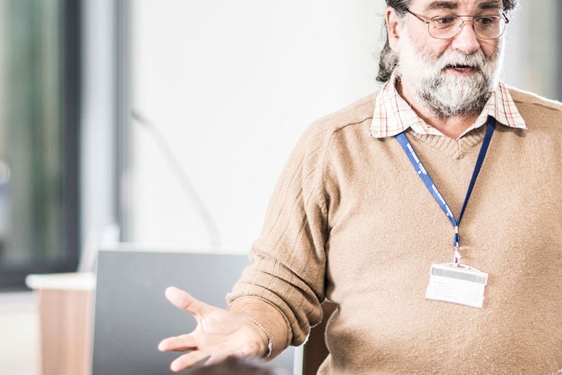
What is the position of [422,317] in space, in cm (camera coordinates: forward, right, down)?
(391, 22, 20)

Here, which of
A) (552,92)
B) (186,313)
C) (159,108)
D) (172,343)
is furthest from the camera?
(552,92)

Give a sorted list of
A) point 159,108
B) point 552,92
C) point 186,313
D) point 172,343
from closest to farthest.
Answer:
point 172,343 → point 186,313 → point 159,108 → point 552,92

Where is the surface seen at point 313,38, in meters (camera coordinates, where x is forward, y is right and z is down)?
(10.78, 0.14, -0.64)

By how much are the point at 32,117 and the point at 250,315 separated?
7.09 meters

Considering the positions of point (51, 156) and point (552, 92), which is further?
point (552, 92)

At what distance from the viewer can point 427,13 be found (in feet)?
13.6

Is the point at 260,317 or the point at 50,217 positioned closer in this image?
the point at 260,317

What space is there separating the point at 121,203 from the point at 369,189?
21.9 feet

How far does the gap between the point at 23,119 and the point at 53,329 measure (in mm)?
4486

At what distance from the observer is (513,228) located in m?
4.00

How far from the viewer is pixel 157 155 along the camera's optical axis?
34.3 ft

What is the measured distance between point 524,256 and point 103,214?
6956 millimetres

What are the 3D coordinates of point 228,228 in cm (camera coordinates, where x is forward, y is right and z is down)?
(1060, -22, 17)

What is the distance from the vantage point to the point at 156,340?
5674mm

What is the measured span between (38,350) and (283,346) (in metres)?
2.48

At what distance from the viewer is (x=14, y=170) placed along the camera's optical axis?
10.8m

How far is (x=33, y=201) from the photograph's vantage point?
432 inches

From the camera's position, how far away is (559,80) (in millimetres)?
14066

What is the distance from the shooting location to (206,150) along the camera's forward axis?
10.5 metres

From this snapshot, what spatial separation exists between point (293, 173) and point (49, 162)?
22.9 ft

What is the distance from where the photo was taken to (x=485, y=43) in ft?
13.6

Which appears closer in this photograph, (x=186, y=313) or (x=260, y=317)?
(x=260, y=317)
